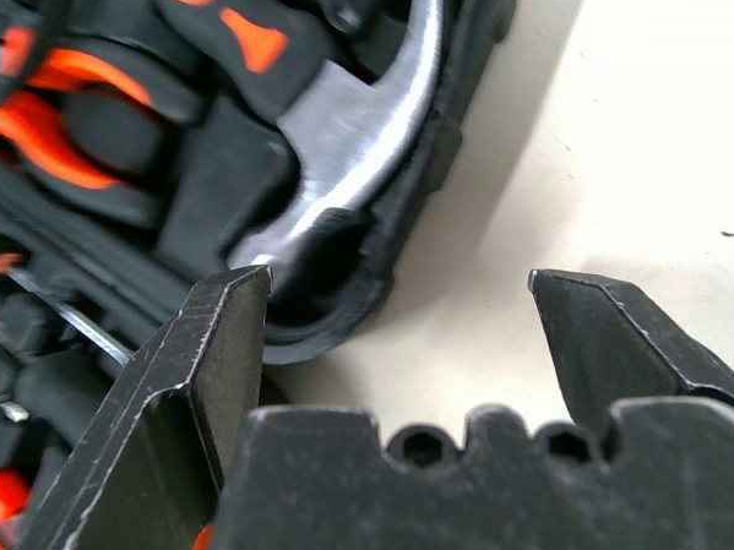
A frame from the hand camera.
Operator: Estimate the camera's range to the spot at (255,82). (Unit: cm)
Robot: 13.2 cm
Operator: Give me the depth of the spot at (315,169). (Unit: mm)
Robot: 127 mm
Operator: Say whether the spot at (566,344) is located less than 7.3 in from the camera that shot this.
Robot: yes
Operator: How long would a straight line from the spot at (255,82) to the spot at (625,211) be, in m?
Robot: 0.101 m
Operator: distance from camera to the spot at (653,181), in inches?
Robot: 4.5 in
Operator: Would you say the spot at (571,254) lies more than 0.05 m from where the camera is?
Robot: yes
